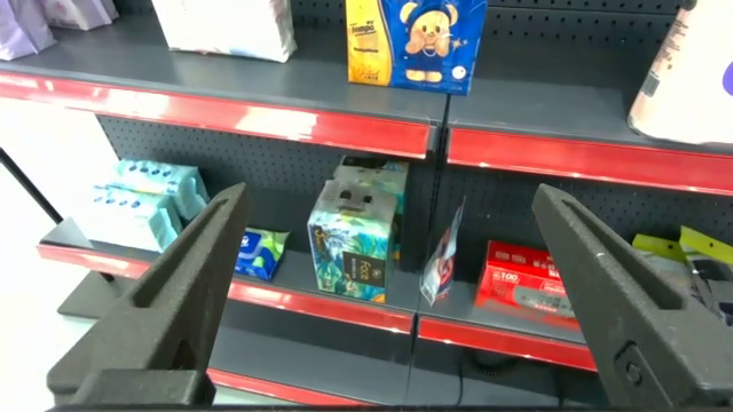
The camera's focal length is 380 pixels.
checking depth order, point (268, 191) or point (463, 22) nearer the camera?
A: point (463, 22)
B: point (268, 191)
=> A
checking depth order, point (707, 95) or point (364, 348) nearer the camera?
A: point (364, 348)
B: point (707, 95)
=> B
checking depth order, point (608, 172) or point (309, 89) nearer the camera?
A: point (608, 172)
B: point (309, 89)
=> A
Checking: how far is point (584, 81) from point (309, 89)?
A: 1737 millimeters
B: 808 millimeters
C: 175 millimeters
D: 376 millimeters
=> D
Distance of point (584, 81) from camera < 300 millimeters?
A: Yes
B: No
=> B
